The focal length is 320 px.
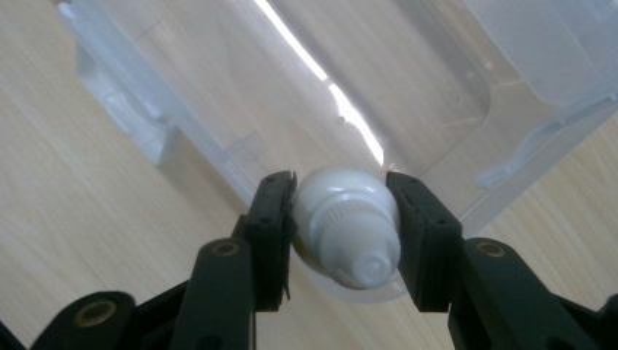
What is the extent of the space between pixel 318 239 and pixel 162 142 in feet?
0.411

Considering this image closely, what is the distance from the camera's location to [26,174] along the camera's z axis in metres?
0.227

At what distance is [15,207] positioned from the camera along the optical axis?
227mm

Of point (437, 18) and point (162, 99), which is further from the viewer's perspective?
point (437, 18)

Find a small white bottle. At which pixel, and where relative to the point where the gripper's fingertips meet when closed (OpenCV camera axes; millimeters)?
[349,228], offset (0, 6, -40)

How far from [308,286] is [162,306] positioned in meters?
0.191

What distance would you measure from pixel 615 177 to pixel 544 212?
0.065m

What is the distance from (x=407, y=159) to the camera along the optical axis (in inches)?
9.62

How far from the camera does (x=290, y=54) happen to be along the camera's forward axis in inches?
9.28

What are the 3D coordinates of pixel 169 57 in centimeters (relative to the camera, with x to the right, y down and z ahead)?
(-10.1, -8.6, 23.0)

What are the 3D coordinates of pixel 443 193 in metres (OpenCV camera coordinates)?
(0.106, 0.014, 0.247)

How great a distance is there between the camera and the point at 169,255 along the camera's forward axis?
0.235 metres

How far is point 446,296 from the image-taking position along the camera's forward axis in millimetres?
76

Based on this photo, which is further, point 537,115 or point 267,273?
point 537,115

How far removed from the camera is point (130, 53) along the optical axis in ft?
0.442

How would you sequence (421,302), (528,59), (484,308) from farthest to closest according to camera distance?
(528,59) > (421,302) > (484,308)

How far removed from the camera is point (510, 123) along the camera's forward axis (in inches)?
9.78

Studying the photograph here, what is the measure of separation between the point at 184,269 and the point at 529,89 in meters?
0.301
